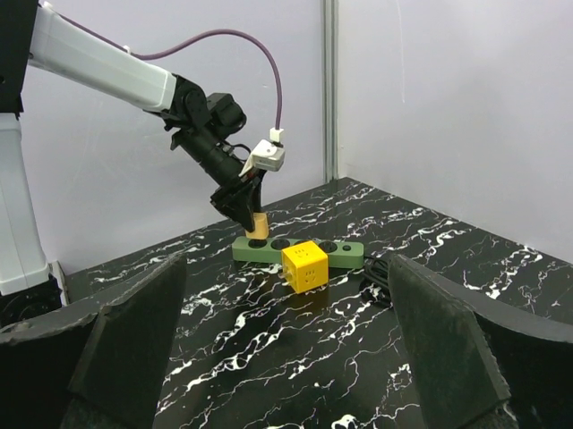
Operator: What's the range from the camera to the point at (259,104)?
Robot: It's about 84.7 cm away.
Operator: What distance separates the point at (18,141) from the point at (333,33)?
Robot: Close to 74.2 cm.
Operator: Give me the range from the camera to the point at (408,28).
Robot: 71.1 cm from the camera.
